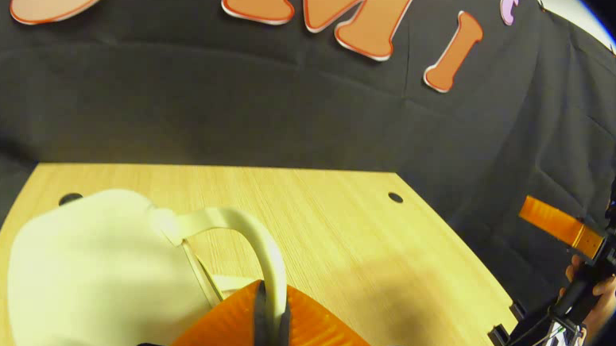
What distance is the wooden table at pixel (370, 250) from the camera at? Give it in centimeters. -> ~51cm
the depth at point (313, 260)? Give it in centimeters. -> ~45cm
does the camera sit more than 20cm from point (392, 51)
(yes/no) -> yes
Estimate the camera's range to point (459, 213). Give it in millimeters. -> ~875mm
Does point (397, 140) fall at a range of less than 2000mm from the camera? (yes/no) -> yes
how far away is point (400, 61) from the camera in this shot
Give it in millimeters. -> ~530mm
